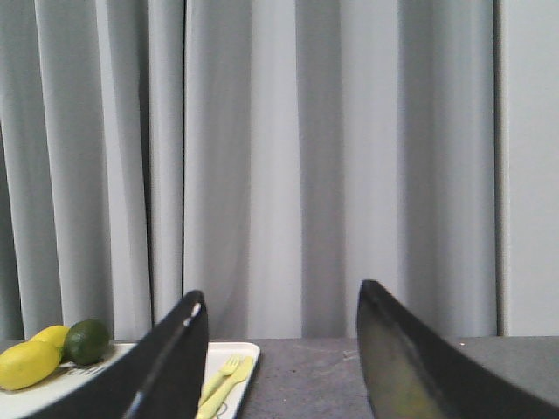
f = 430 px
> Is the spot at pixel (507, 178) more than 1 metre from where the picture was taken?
No.
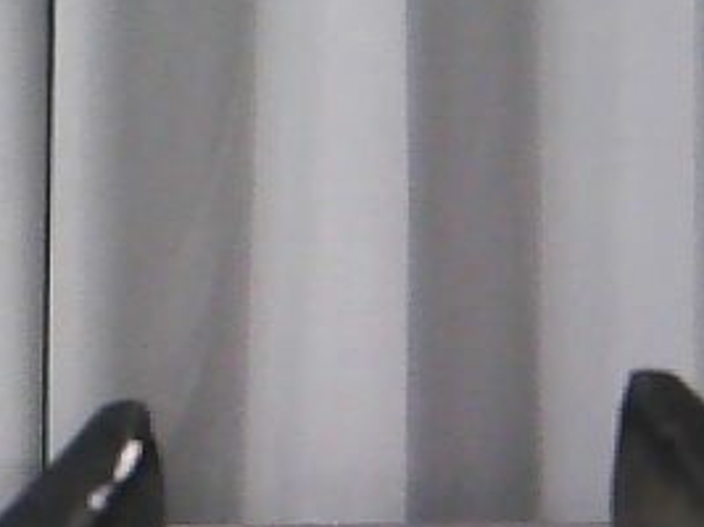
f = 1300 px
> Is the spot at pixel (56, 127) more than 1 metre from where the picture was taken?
No.
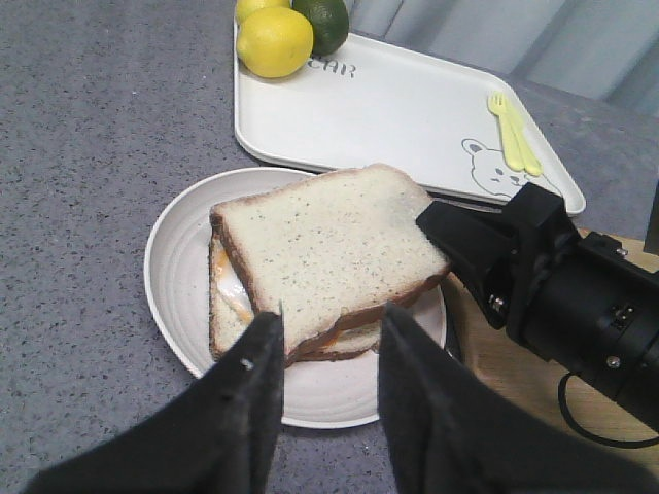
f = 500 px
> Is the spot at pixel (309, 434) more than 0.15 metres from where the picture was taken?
Yes.
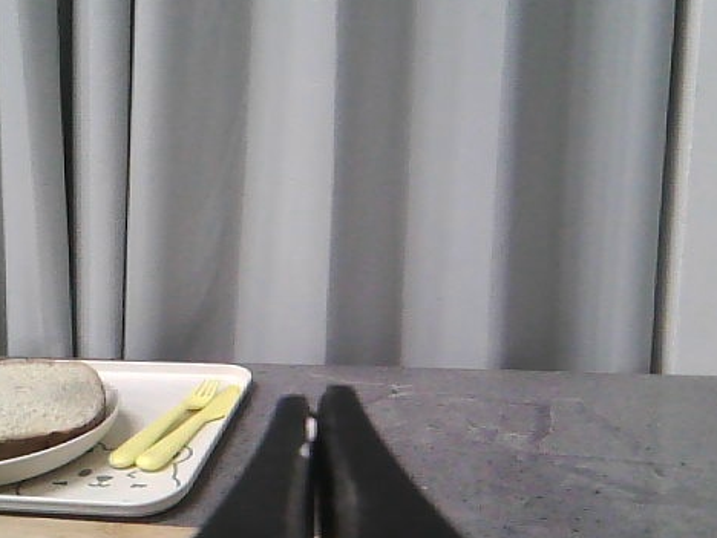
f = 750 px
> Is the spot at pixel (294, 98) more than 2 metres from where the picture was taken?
No.
